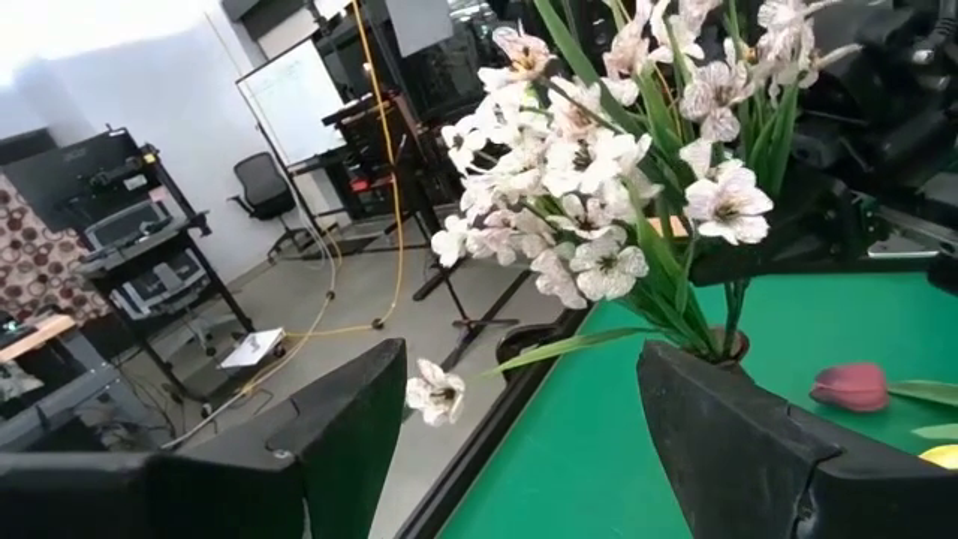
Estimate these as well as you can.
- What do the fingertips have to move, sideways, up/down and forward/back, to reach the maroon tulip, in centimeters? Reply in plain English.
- The fingertips need to go 27.1 centimeters to the right, 15.3 centimeters down and 22.2 centimeters forward.
